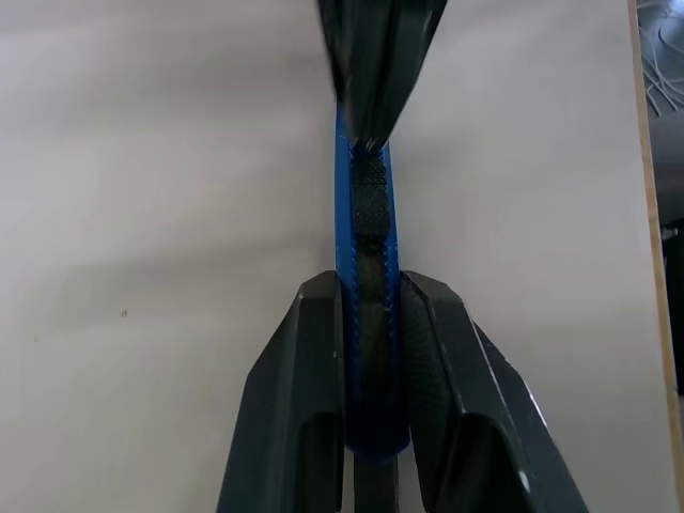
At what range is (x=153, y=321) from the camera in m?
0.106

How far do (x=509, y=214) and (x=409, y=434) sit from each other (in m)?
0.065

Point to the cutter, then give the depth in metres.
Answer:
[369, 241], 0.094 metres

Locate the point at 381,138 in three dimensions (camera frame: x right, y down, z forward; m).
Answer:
(0.009, -0.026, 0.092)

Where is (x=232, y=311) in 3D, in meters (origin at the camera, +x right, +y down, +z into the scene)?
(-0.027, 0.013, 0.105)

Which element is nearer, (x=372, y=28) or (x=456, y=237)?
(x=372, y=28)

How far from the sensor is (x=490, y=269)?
0.349ft

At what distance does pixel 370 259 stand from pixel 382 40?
4.4 centimetres

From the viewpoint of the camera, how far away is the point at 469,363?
2.51 inches

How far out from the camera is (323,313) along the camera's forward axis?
72 millimetres

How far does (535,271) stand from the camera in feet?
0.349

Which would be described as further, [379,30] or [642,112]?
[642,112]

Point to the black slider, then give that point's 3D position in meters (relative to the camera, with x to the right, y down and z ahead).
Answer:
(369, 204), at (0.006, -0.012, 0.098)

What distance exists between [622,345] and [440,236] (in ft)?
0.162

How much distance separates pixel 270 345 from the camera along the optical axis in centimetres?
7.0

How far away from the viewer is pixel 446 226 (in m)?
0.112

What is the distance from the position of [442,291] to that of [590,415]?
0.151ft

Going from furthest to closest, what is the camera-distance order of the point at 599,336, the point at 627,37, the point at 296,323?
the point at 627,37 → the point at 599,336 → the point at 296,323

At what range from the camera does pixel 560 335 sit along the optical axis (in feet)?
0.325
